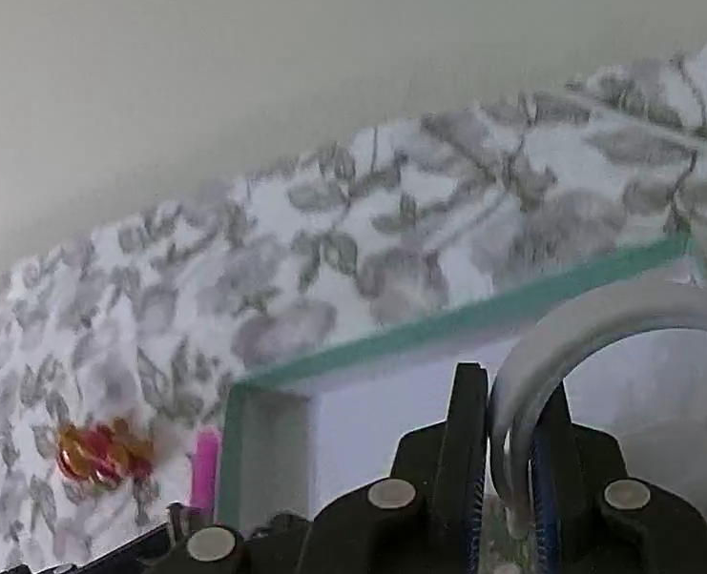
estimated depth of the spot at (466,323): 0.254 meters.
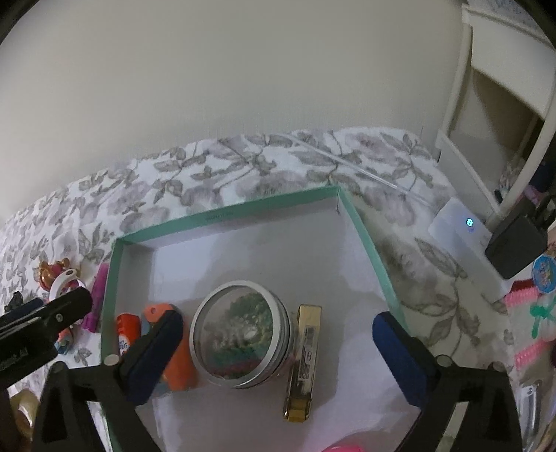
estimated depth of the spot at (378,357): 0.137 meters.
